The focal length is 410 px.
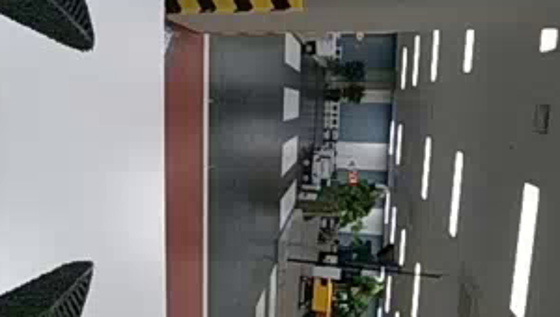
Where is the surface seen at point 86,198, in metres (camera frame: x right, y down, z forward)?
(-0.185, 0.039, 0.376)

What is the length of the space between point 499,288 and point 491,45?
112.63 inches

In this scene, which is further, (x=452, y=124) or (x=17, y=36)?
(x=452, y=124)

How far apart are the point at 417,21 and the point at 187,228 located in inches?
80.76

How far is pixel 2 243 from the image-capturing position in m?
0.284

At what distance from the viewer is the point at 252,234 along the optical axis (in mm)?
4952

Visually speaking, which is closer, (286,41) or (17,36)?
(17,36)

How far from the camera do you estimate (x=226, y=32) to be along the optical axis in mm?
2681

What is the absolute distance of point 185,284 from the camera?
9.772 feet

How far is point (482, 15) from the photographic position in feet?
7.059

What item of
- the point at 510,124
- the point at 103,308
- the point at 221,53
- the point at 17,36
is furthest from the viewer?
the point at 510,124

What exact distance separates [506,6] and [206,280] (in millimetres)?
2860

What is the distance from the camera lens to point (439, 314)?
6827mm

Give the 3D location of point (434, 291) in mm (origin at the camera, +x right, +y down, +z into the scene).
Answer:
(2695, 2351, 7275)

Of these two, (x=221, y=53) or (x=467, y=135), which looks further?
(x=467, y=135)

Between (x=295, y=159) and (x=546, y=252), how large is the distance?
17.178ft

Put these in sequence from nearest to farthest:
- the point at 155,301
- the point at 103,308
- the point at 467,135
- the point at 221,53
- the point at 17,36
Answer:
the point at 17,36 < the point at 103,308 < the point at 155,301 < the point at 221,53 < the point at 467,135

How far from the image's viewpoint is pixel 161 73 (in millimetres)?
501

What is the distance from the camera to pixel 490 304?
15.385 ft

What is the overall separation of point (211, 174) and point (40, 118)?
123.40 inches

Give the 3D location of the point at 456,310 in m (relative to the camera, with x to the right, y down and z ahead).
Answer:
(2.524, 2.189, 5.955)

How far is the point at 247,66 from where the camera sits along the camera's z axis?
430.1 cm

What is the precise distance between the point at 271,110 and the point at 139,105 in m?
5.295
